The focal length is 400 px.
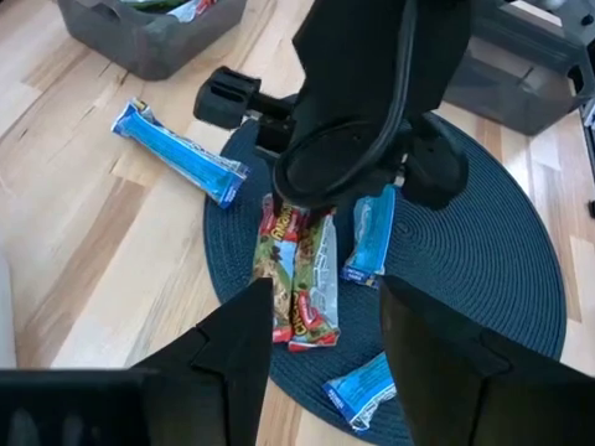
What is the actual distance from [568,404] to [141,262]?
31.6cm

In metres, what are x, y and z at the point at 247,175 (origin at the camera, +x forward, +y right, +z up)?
(0.357, -0.045, 0.042)

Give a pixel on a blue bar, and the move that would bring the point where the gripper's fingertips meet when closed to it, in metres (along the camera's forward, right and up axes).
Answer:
(371, 236), offset (0.260, 0.058, 0.008)

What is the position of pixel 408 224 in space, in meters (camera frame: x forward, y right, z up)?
(0.413, 0.113, -0.002)

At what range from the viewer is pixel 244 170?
1.165 ft

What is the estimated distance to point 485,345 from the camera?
0.068 metres

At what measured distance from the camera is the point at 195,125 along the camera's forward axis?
1.319 feet

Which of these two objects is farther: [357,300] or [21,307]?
[357,300]

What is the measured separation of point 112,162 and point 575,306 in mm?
485

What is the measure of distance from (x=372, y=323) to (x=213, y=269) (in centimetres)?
14.3

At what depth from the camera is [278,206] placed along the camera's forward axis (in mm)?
336

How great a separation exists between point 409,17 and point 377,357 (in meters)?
0.252

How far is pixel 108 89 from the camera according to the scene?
39.5 centimetres

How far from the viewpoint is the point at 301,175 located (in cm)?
24.3

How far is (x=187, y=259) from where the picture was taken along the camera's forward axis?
1.086 ft

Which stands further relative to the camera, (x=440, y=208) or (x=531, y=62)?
(x=531, y=62)

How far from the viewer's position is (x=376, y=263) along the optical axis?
359mm

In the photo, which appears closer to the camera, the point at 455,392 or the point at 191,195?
the point at 455,392
